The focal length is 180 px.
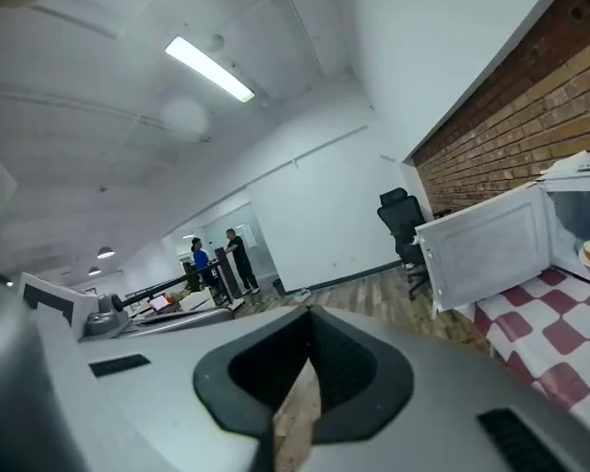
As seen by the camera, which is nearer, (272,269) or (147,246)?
(272,269)

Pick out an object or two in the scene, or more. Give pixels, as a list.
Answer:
- open door [489, 245]

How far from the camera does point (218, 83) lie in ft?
4.968

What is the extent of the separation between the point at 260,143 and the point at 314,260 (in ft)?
7.140

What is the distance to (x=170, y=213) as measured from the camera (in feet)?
13.256

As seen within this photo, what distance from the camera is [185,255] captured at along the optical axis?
13.996 feet

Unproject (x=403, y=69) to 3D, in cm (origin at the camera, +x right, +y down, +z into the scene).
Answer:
(76.9, -121.1, 86.4)

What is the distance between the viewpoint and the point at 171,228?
4100mm

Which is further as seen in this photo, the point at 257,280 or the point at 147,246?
the point at 147,246

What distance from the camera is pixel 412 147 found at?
147.6 centimetres

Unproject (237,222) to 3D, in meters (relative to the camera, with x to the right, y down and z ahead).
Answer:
(-1.142, -0.250, 3.539)

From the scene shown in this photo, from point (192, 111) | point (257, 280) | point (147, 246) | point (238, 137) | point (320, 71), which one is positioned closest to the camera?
point (320, 71)

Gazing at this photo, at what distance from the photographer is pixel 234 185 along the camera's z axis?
3.206 meters

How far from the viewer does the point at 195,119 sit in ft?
8.374

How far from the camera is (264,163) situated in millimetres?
2914

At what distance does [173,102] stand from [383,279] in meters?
3.921

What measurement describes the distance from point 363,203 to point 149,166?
14.631 ft

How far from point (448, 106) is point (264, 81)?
8.126 ft
